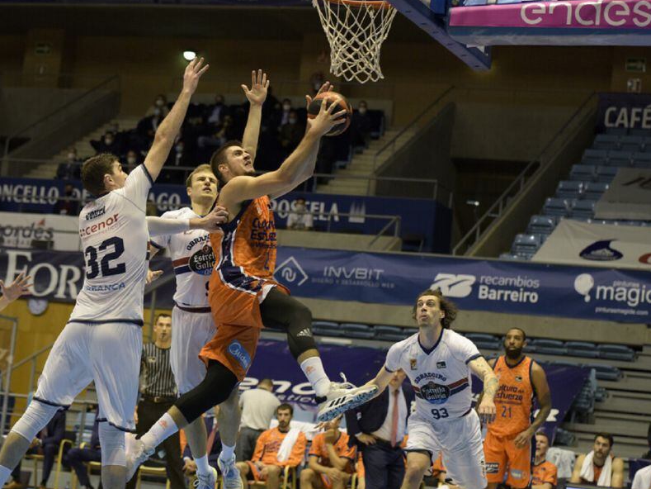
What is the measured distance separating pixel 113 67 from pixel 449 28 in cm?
2410

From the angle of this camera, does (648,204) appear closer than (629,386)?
No

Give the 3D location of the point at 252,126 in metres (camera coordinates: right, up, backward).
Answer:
(-0.55, 0.89, -8.52)

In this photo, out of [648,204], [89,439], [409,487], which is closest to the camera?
[409,487]

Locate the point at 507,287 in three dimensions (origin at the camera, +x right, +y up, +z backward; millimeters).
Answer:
(3181, -757, -19697)

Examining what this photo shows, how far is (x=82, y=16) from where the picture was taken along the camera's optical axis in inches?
1229

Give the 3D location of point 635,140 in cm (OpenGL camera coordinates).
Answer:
(699, 235, -2556)

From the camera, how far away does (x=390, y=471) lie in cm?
1304

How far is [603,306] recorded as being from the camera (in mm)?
19265

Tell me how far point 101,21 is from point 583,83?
1335 cm

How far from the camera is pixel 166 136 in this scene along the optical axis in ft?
25.3

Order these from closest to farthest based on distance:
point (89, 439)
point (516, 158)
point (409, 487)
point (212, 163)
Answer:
point (212, 163) → point (409, 487) → point (89, 439) → point (516, 158)

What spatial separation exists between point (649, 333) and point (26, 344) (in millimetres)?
11626

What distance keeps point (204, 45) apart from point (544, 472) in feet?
68.0

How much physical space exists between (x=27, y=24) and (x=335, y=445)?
21.7 meters

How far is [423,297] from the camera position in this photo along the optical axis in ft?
33.3

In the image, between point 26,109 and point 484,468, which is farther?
point 26,109

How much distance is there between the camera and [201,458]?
8.48 metres

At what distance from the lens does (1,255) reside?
2111 cm

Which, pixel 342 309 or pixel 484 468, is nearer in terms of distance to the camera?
pixel 484 468

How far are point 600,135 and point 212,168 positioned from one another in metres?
19.3

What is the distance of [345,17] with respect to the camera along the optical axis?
12.5m

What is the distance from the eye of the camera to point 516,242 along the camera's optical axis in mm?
22377
